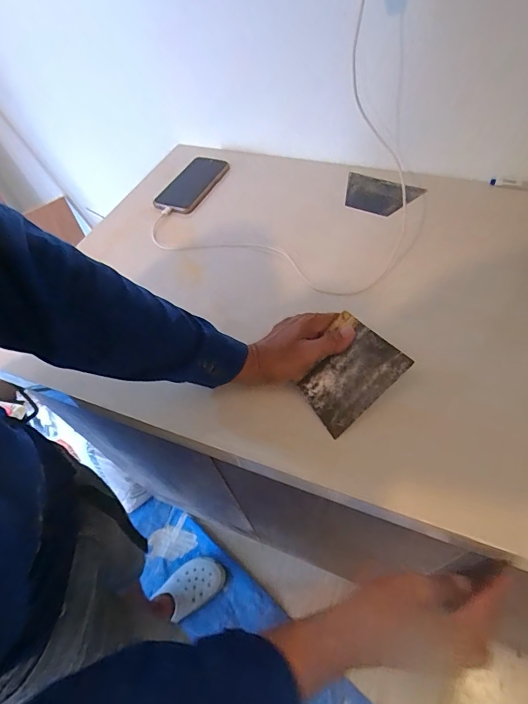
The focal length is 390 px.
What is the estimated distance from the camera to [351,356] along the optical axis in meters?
0.45

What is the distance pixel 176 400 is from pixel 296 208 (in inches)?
16.97

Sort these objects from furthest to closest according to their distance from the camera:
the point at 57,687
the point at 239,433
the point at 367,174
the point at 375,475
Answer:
the point at 367,174 → the point at 239,433 → the point at 375,475 → the point at 57,687

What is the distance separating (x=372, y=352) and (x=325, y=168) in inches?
18.46

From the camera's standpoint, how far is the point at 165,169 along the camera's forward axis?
0.78 meters

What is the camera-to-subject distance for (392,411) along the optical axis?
1.435 ft

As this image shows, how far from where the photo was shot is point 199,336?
411mm

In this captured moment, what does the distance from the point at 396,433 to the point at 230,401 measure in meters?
0.19

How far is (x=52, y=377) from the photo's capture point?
483mm

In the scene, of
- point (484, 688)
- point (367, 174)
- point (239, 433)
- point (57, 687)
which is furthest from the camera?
point (484, 688)

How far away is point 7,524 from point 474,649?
387 millimetres

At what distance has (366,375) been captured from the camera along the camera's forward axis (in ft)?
1.45

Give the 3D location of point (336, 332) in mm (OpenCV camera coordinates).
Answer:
(85, -23, 453)

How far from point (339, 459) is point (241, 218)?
1.492 ft

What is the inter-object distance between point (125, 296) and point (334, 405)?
25.1cm

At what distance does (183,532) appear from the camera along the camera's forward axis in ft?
3.95

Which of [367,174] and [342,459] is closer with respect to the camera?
[342,459]

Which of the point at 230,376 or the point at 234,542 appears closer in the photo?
the point at 230,376

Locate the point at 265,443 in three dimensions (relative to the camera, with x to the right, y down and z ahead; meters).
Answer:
(0.002, 0.103, 0.446)

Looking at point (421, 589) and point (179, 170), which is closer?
point (421, 589)

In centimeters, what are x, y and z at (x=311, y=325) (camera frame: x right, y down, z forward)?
(5.5, -3.1, 44.8)

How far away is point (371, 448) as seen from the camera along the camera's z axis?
0.42 metres

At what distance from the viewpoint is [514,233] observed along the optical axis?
1.816 feet
